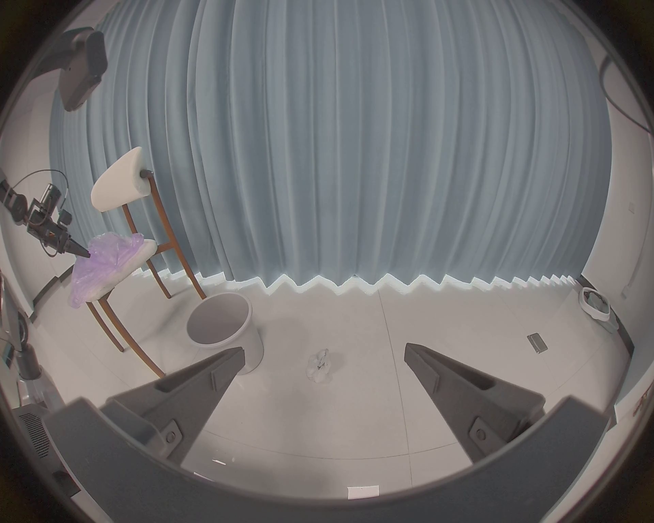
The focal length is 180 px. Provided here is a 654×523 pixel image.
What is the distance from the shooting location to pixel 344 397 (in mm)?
479

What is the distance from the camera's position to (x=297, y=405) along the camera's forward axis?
1.504 feet

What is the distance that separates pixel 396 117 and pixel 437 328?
889mm

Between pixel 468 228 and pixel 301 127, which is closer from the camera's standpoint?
pixel 301 127

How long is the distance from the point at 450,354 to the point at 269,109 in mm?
1239

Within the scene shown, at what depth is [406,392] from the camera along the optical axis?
46.9 centimetres

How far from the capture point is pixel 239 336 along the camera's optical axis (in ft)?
1.453

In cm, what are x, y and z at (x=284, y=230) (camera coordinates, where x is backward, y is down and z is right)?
(-82.7, -15.5, -20.2)

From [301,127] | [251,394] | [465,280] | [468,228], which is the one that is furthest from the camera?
[465,280]

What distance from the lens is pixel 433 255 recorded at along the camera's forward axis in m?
0.854

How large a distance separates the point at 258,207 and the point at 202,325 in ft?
1.768

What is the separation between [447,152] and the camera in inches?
21.96

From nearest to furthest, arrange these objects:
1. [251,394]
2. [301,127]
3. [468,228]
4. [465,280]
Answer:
[251,394], [301,127], [468,228], [465,280]

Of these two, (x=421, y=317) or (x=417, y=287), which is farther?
(x=417, y=287)

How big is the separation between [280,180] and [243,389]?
32.11 inches

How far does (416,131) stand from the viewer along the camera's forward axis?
56.3 centimetres

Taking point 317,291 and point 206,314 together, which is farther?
point 317,291

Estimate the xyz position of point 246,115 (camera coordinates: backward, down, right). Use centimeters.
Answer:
(-56.4, -61.8, -33.7)

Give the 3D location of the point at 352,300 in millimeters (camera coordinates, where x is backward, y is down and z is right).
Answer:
(-861, 189, 126)

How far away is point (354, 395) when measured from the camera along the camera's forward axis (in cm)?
48.3

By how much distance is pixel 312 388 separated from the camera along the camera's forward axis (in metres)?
0.507

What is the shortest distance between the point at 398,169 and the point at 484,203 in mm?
473

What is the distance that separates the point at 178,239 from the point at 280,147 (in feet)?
2.635
